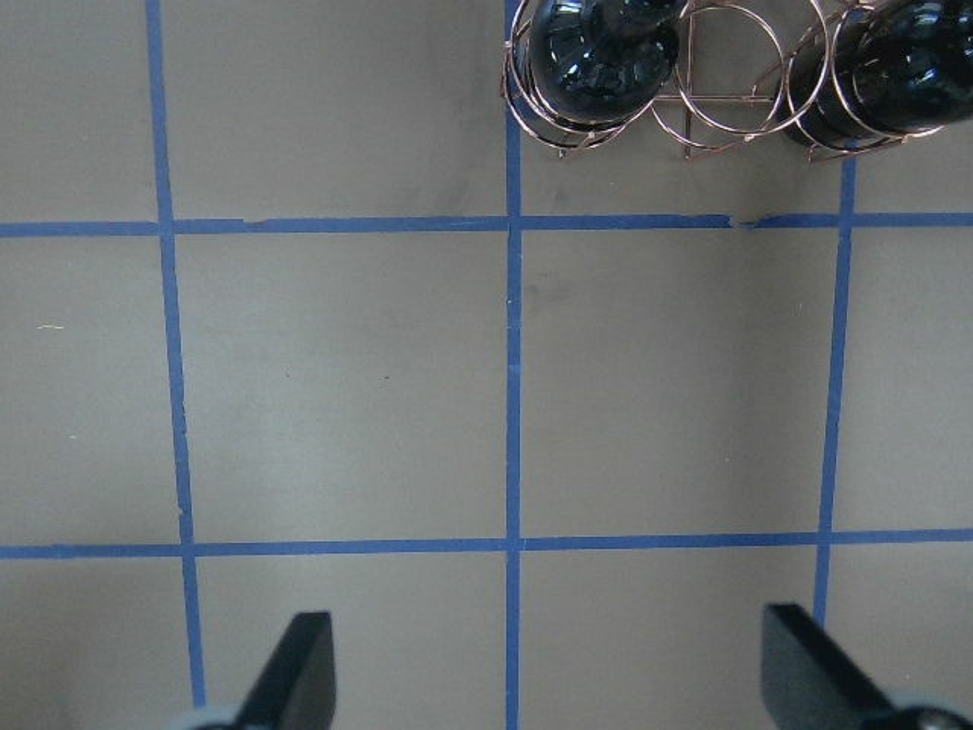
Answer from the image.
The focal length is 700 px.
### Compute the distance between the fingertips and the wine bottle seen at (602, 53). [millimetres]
247 mm.

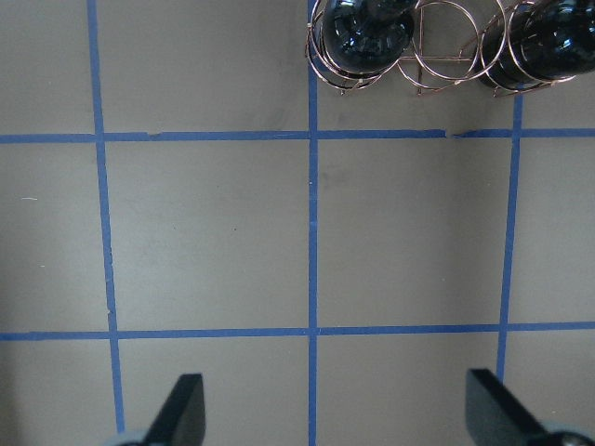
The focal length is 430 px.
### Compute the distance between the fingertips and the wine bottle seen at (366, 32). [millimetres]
247 mm.

